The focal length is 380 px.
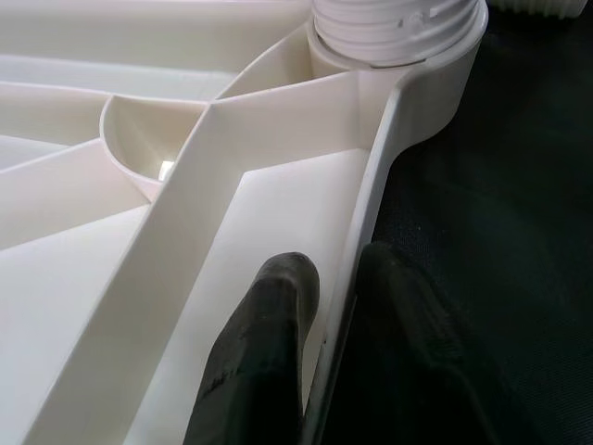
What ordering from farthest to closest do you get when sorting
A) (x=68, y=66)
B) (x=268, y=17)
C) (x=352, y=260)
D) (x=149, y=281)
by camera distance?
(x=68, y=66) > (x=268, y=17) > (x=149, y=281) > (x=352, y=260)

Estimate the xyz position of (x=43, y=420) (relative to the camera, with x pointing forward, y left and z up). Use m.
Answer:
(0.086, 0.058, -0.045)

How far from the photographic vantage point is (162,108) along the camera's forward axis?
0.485ft

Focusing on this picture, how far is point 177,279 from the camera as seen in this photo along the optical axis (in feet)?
0.443

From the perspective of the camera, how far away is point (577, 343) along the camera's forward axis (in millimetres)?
100

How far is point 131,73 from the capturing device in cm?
21.1

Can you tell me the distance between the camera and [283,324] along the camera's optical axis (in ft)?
0.212

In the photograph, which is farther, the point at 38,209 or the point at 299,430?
the point at 38,209

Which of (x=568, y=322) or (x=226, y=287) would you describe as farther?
(x=226, y=287)

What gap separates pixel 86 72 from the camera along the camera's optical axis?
220 mm

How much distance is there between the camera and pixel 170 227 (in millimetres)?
129

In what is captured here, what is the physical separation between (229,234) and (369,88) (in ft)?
0.252

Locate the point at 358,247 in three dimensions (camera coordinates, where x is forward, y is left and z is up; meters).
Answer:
(0.093, -0.014, -0.007)

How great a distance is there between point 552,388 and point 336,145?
0.100 metres

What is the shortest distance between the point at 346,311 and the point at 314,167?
0.085m

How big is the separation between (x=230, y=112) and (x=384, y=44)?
59 mm

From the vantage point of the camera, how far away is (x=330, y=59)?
0.416 ft

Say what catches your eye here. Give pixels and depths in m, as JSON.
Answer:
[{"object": "threaded corner socket", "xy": [399, 27], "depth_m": 0.109}]
